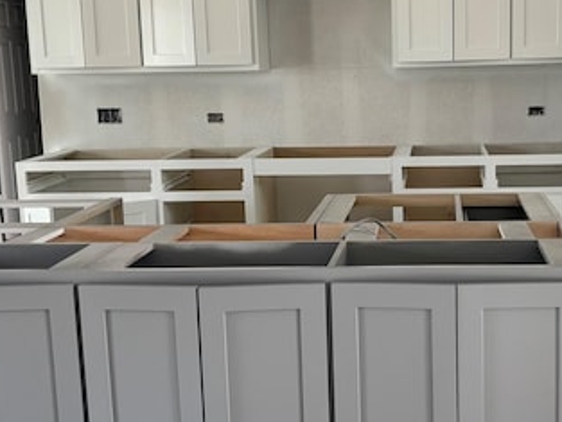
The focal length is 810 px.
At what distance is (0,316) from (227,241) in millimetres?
694

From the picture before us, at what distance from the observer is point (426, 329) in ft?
6.27

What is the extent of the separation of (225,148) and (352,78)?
86 cm

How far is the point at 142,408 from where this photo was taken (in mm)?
2055

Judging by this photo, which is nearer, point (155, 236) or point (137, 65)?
point (155, 236)

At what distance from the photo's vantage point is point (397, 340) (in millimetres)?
1931

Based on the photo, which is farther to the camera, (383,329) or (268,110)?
(268,110)

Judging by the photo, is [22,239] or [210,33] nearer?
[22,239]

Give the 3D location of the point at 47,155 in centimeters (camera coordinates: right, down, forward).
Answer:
(-133, -32, 488)

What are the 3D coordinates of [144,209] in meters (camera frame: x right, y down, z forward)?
(-0.71, -0.01, 4.44)

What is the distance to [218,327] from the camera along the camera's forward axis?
6.49ft

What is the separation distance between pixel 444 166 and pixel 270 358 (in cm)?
236

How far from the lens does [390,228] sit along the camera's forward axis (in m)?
2.46

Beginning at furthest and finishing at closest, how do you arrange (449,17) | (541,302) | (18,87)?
1. (18,87)
2. (449,17)
3. (541,302)

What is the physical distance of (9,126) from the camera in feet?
19.7

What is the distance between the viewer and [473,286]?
1.87 meters

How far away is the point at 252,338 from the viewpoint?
1982 millimetres

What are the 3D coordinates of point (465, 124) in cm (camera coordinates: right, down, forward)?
(107, -50, 462)

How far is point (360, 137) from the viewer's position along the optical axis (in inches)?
188

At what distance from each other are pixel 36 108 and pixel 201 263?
452 centimetres

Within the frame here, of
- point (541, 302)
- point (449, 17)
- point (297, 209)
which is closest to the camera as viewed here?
point (541, 302)

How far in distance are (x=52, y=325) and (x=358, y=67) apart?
3035 mm

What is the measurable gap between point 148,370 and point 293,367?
354 mm
